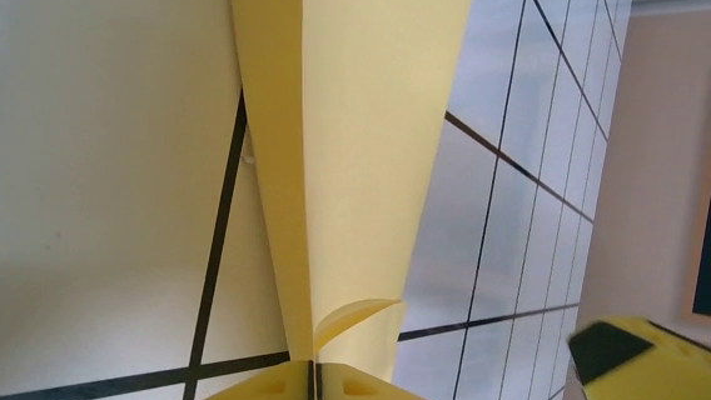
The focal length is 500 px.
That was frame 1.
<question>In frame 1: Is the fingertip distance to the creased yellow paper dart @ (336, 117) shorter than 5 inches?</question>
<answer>yes</answer>
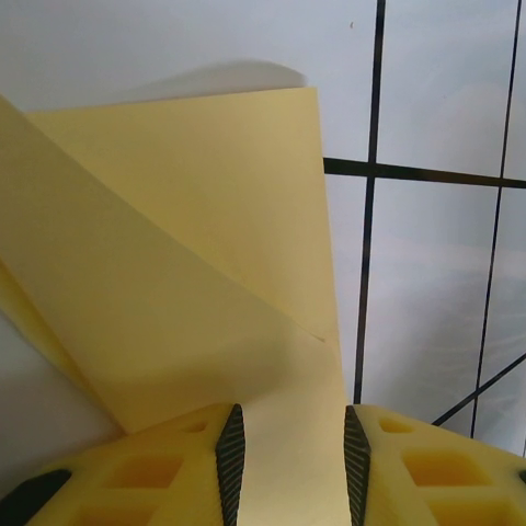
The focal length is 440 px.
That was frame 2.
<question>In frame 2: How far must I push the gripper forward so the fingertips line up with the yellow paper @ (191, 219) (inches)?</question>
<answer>0.4 inches</answer>
